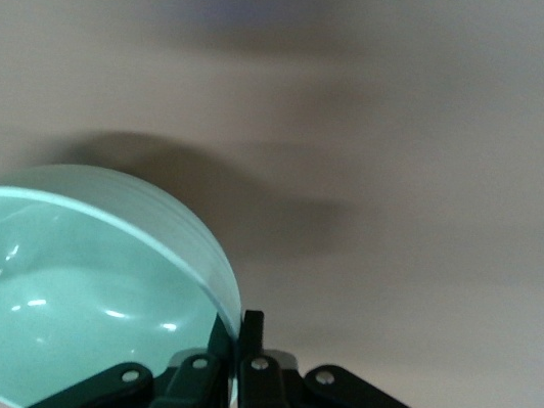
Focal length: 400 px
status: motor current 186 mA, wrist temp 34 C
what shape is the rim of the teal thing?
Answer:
round, curved
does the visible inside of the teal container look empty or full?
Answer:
looks empty
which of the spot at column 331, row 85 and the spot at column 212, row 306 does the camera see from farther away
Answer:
spot at column 212, row 306
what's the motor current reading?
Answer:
The motor current is 186 mA.
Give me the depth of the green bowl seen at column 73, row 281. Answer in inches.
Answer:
7.4
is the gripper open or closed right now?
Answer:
It's closed, with the rim of the teal container between its fingers.
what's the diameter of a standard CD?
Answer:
12 cm
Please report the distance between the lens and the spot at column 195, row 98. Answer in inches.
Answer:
6.3
